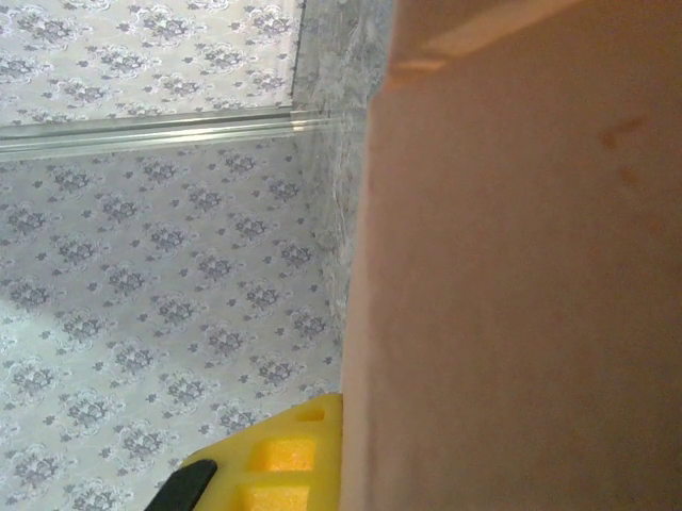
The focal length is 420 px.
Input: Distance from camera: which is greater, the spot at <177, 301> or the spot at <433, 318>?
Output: spot at <177, 301>
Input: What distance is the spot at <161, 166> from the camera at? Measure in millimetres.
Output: 679
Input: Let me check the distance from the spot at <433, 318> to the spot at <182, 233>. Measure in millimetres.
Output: 646
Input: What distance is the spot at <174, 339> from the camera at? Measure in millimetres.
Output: 613
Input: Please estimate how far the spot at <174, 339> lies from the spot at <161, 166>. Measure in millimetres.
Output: 282
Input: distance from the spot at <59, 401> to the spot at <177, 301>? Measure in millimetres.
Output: 201
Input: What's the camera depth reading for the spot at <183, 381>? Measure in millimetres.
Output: 599
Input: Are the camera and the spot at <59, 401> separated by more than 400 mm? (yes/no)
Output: Yes
